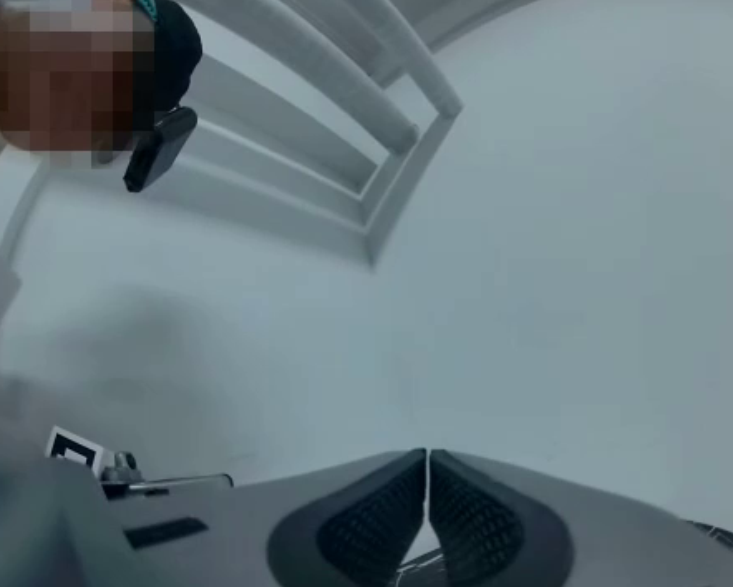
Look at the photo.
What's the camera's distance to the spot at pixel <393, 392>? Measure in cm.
73.3
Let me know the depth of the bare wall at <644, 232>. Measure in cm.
33.3
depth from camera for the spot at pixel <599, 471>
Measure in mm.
309
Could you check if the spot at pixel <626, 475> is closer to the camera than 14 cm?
no
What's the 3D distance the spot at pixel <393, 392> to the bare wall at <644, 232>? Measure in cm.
79.7
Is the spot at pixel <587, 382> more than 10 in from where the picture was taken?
yes
